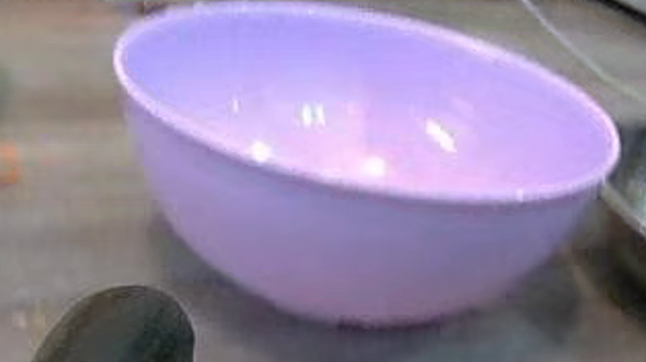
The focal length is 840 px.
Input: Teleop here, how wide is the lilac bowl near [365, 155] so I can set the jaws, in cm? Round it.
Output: Roughly 12 cm.
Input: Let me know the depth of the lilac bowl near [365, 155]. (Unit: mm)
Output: Roughly 298 mm.
